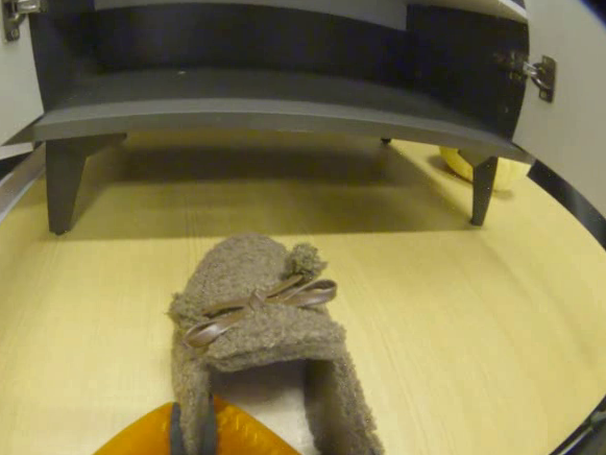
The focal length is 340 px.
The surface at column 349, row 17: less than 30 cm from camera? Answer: no
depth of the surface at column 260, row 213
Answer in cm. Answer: 32.6 cm
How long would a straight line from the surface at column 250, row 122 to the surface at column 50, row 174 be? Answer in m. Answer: 0.175 m
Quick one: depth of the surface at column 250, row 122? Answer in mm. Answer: 223 mm
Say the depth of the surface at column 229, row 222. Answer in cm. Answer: 30.3 cm
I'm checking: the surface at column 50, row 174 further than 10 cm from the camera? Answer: yes
